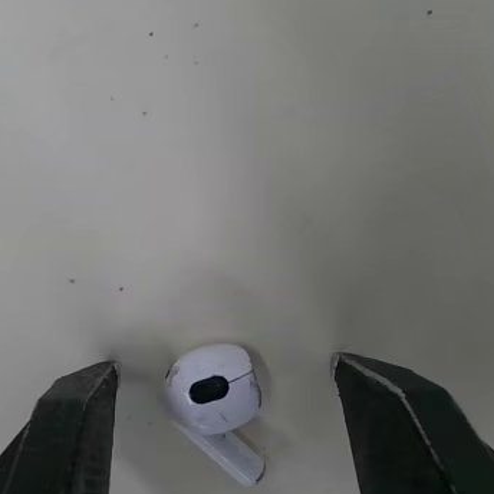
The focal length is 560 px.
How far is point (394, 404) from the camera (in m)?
0.08
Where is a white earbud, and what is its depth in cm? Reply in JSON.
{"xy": [213, 389], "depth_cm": 9.8}
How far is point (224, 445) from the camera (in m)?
0.10
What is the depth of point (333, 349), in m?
0.10
